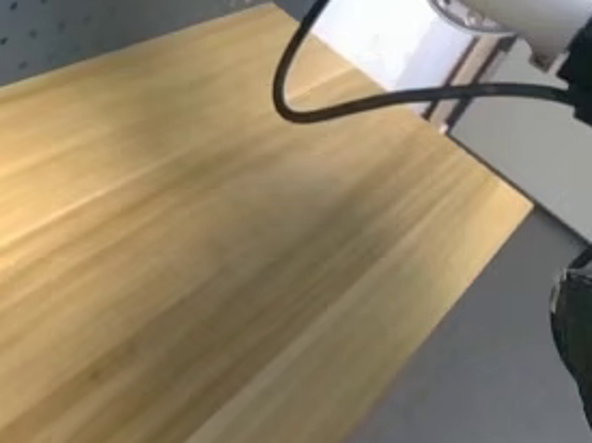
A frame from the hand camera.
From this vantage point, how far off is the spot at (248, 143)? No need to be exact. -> It's about 58 cm away.
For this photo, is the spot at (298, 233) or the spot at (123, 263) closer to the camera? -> The spot at (123, 263) is in front.
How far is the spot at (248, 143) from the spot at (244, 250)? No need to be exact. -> It comes to 11 cm.
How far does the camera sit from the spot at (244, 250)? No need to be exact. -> The depth is 50 cm.
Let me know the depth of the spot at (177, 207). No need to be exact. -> The camera is 50 cm from the spot at (177, 207).
